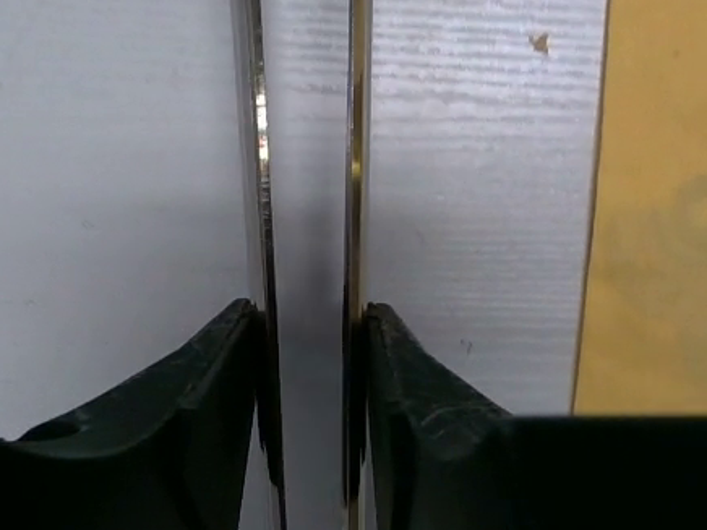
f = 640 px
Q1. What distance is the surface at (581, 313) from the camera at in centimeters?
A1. 15.7

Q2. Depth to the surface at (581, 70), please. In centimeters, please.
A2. 14.9

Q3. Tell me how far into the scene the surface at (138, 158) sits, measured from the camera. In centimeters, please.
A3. 15.3

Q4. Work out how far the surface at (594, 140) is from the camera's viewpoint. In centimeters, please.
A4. 15.1

